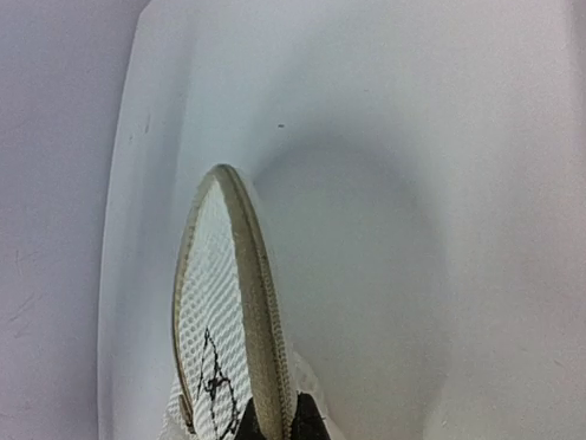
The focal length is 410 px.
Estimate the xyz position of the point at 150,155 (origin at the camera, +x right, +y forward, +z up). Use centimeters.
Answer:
(-13.3, 36.2, 6.0)

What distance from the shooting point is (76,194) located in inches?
19.07

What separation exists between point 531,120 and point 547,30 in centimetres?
2.8

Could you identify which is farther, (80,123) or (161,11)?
(80,123)

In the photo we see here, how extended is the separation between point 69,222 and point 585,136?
0.544 metres

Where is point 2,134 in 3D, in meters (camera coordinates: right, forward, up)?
(-0.372, 0.421, 0.108)

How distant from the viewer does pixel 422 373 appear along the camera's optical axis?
0.121 meters

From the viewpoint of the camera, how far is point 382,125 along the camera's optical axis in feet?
0.471

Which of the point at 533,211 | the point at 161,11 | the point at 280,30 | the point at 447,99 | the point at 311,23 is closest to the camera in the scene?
the point at 533,211

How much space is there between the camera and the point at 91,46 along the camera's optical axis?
1.566 feet

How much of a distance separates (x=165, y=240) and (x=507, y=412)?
0.267 meters

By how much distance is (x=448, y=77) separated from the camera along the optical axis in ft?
0.398

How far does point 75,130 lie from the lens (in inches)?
18.79

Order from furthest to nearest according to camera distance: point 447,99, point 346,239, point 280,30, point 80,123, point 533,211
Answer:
point 80,123 → point 280,30 → point 346,239 → point 447,99 → point 533,211

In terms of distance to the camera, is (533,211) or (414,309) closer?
(533,211)

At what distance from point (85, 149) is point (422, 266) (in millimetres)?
494

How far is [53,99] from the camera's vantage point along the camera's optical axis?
457mm

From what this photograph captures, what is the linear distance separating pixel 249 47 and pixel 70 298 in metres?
0.433

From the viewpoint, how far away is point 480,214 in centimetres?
11.1

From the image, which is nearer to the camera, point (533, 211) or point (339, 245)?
point (533, 211)

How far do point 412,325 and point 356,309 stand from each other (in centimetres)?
2.6

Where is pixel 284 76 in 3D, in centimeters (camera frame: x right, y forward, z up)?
(-0.4, 19.6, 7.2)

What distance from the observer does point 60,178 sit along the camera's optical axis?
47.1 cm
